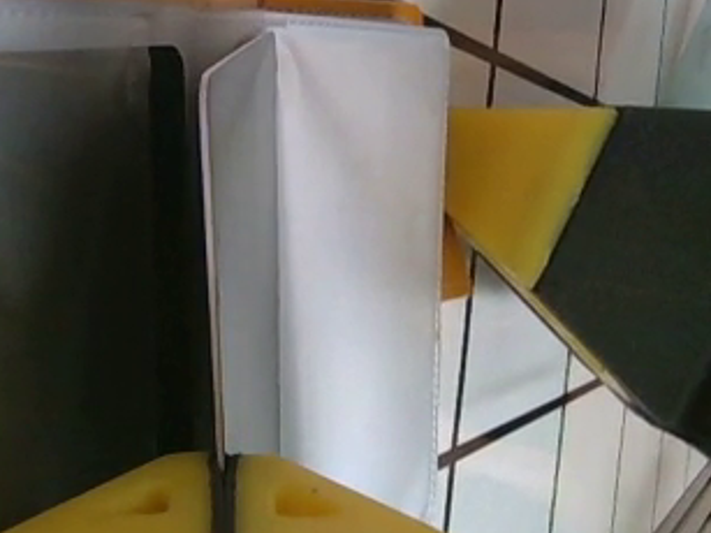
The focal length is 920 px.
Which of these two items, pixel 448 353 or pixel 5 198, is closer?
pixel 5 198

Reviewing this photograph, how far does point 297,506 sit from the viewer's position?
83mm

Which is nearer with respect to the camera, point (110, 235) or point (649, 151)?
point (110, 235)

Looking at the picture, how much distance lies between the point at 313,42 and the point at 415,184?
36 mm

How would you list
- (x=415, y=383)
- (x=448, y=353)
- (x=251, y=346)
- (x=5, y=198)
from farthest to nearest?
(x=448, y=353) → (x=415, y=383) → (x=251, y=346) → (x=5, y=198)

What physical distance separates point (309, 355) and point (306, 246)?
1.5cm

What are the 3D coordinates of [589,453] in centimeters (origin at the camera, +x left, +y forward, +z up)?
(-8.7, 37.2, -6.9)

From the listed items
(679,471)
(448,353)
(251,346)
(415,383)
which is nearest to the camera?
(251,346)

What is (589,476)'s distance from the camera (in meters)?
0.376

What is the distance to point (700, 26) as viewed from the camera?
0.434 m

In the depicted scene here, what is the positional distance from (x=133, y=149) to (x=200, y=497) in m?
0.041

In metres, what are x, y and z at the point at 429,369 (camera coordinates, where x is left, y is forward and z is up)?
(-0.012, 0.166, -0.018)

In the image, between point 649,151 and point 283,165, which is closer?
point 283,165

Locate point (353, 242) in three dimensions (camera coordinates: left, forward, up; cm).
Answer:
(0.1, 13.8, 0.4)

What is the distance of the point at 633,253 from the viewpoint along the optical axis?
16.8cm

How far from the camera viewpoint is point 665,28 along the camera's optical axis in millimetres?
411

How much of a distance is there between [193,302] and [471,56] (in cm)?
12.9

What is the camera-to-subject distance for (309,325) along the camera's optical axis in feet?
0.425

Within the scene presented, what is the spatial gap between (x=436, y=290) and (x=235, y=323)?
5.7 centimetres

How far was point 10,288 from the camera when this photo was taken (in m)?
0.088

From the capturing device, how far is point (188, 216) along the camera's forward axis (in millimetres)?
113

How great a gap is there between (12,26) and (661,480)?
493mm

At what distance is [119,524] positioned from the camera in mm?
76
